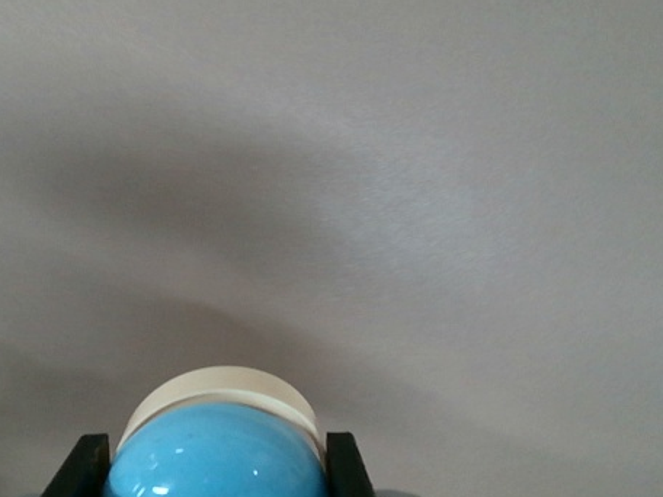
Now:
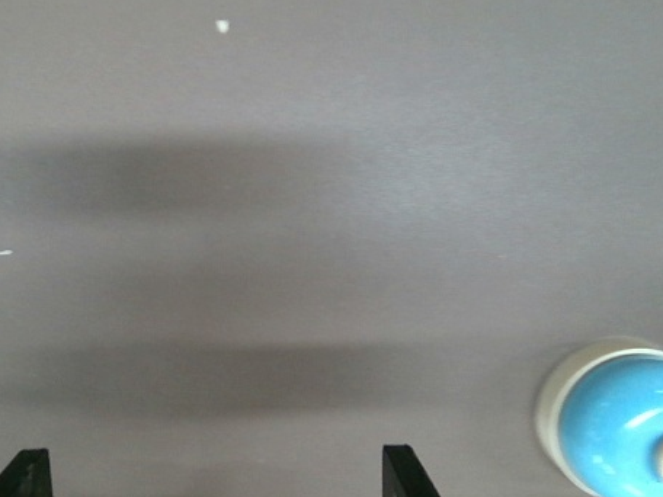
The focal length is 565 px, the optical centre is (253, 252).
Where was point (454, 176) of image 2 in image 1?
[309, 120]
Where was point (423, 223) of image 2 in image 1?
[260, 154]
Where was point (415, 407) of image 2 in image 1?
[180, 343]
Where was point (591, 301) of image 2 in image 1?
[394, 304]
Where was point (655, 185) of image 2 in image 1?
[498, 212]
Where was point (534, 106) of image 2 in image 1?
[413, 83]
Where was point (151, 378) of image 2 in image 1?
out of view
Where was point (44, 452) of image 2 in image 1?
on the gripper
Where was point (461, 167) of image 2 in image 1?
[319, 114]
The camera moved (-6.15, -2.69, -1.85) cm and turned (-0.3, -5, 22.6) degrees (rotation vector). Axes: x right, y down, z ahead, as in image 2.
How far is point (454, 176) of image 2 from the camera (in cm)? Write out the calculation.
Match in image 1: (309, 120)
Lens distortion: small
Corrected for the turn = (309, 120) rotated by (0.3, 5, -22.6) degrees = (302, 95)
Parallax in x = 302 - 454 = -152 px
Pixels from centre = 302 - 253 = 49 px
Depth = (focal length * move right - pixels from centre * move ahead) / parallax = (565 * (-6.15) - 49 * (-1.85)) / (-152) = (-3474.75 - (-90.65)) / (-152) = -3384.1 / (-152) = 22.3 cm
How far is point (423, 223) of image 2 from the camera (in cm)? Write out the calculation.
Match in image 1: (260, 154)
Lens distortion: small
Corrected for the turn = (260, 154) rotated by (0.3, 5, -22.6) degrees = (269, 146)
Parallax in x = 269 - 423 = -154 px
Pixels from centre = 269 - 253 = 16 px
Depth = (focal length * move right - pixels from centre * move ahead) / parallax = (565 * (-6.15) - 16 * (-1.85)) / (-154) = (-3474.75 - (-29.6)) / (-154) = -3445.15 / (-154) = 22.4 cm
